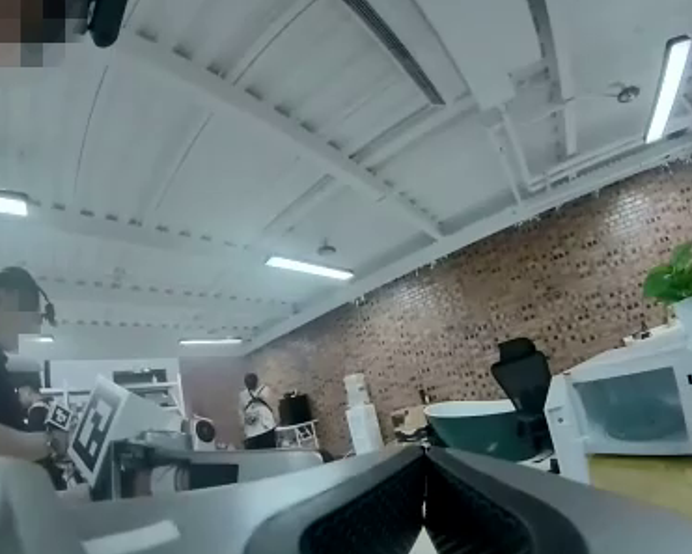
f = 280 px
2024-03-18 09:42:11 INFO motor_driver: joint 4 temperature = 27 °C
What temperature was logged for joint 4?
27 °C

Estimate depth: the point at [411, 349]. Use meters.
3.67 m.

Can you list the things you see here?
I can see a microwave, a plant, a black chair, a dark green tub-like object, a brick wall, ceiling lights, some people, a board with a black and white square marker, and the gripper's dark fingers.

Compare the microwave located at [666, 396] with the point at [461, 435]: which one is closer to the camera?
The microwave located at [666, 396].

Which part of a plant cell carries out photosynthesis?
The chloroplast

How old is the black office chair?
The photo can't show how old the chair is.

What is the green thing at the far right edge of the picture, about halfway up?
It's a leafy green plant.

